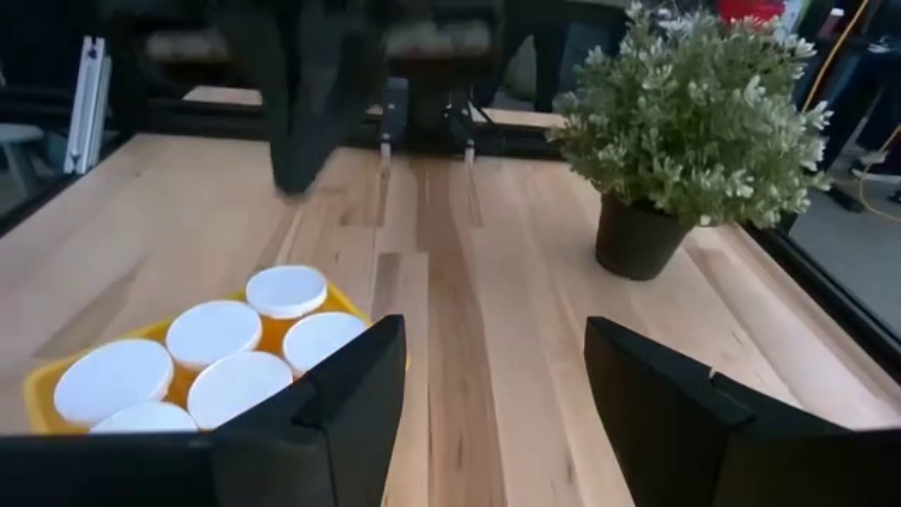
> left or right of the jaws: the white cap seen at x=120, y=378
Left.
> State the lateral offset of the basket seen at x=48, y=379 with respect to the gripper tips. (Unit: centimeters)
20.8 cm to the left.
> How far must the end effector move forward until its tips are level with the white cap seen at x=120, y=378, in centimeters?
8.0 cm.
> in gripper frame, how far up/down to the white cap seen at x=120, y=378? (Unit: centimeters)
7.1 cm down.
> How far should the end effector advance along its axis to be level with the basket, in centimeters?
8.7 cm.
